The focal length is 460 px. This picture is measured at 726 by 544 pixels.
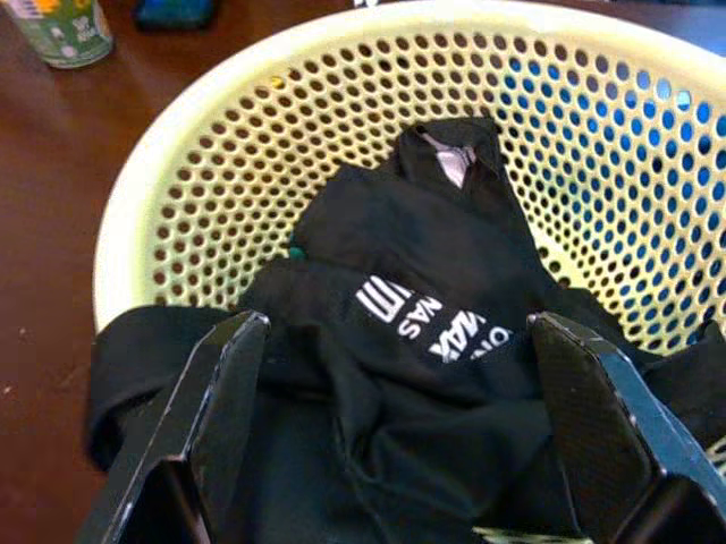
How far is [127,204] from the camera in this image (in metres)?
0.175

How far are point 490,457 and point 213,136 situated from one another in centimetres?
18.4

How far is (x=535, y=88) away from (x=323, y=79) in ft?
0.397

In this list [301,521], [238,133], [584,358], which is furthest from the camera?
[238,133]

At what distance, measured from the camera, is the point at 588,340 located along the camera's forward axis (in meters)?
0.089

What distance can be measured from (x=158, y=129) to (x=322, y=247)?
0.319ft

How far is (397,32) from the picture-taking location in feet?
0.822

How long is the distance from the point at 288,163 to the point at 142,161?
9.3 centimetres

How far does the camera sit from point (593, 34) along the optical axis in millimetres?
232

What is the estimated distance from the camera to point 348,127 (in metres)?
0.282

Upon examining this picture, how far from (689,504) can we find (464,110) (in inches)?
10.24

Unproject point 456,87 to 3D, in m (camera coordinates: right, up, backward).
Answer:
(0.055, 0.109, -0.276)

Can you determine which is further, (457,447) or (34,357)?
(34,357)

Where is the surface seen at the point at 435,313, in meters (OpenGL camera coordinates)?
(0.035, -0.022, -0.235)

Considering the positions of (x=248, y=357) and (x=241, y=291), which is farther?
(x=241, y=291)

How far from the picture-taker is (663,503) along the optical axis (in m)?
0.066

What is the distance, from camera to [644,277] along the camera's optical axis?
0.834 feet

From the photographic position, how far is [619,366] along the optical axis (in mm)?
80

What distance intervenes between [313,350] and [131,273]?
6.9 cm

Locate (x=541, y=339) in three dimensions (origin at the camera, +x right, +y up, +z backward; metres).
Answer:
(0.041, -0.016, -0.106)

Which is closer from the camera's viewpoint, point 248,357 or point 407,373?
point 248,357

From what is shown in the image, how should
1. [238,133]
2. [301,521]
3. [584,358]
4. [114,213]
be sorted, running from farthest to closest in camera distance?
[238,133] → [114,213] → [301,521] → [584,358]

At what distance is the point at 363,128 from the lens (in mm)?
284
